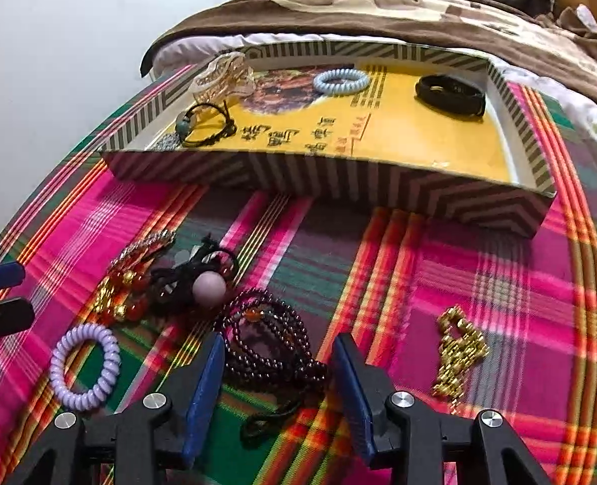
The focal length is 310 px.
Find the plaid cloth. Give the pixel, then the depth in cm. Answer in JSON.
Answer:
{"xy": [504, 279], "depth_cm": 13.2}

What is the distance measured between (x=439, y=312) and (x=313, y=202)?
9.5 cm

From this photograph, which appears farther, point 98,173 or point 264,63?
point 264,63

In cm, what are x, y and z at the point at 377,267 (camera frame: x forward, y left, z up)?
(14.8, -3.9, -1.2)

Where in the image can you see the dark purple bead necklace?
[273,349]

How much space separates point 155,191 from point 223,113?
0.093m

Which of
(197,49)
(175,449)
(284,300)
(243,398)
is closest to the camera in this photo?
(175,449)

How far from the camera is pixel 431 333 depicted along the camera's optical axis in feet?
0.403

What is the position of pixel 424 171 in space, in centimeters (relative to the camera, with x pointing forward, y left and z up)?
(13.9, -6.1, 3.5)

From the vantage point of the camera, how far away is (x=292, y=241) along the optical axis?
0.166 meters

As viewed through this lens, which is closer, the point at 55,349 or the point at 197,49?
the point at 55,349

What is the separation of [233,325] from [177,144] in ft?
0.614

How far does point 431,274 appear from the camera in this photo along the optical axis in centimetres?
14.1

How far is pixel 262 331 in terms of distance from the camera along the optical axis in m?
0.134

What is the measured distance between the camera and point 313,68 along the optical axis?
319 millimetres

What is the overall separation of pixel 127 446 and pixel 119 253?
15.6cm

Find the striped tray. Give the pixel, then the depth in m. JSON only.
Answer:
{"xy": [328, 178], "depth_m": 0.166}

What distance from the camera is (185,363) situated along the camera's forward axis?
12.8cm

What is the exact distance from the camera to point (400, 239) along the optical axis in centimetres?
15.6

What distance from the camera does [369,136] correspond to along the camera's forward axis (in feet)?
0.695
